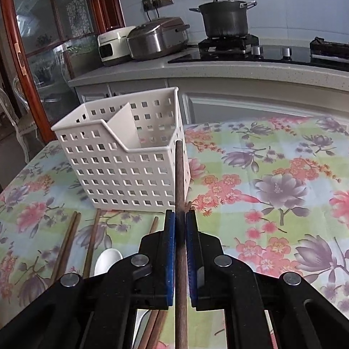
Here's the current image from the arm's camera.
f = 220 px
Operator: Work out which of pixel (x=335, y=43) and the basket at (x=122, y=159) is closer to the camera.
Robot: the basket at (x=122, y=159)
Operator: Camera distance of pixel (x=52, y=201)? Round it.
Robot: 38 centimeters
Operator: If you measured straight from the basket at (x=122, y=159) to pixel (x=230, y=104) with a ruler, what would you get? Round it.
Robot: 55 centimeters
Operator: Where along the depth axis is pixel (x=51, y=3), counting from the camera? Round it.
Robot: 101 centimeters
